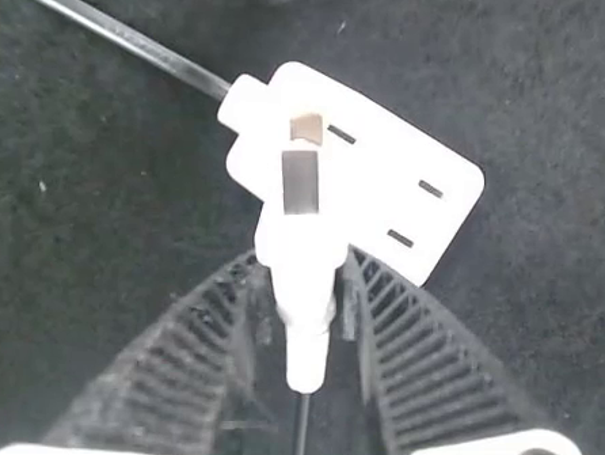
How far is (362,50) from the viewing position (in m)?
0.138

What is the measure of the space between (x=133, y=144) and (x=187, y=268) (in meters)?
0.031

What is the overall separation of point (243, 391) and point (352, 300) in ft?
0.093

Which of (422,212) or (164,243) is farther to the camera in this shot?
(164,243)

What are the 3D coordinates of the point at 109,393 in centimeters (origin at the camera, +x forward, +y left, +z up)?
(9.0, 2.7, -2.3)

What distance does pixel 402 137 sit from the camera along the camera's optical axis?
123 mm

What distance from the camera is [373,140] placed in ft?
0.404

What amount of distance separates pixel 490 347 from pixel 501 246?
25mm

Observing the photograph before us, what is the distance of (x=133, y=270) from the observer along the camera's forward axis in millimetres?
150

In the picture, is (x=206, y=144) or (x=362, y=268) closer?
(x=362, y=268)

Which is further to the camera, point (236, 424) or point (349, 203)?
point (349, 203)

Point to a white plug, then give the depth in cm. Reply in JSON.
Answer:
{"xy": [305, 308], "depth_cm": 12.0}

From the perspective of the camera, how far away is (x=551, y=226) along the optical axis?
0.468 feet

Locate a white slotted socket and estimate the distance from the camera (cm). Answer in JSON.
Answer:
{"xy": [383, 189], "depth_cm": 12.4}

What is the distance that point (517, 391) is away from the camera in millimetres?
88

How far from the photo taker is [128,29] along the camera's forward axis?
0.461ft

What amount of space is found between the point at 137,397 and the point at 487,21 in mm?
106

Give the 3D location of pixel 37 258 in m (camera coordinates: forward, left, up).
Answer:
(0.151, 0.062, -0.007)

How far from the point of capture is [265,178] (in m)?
0.128
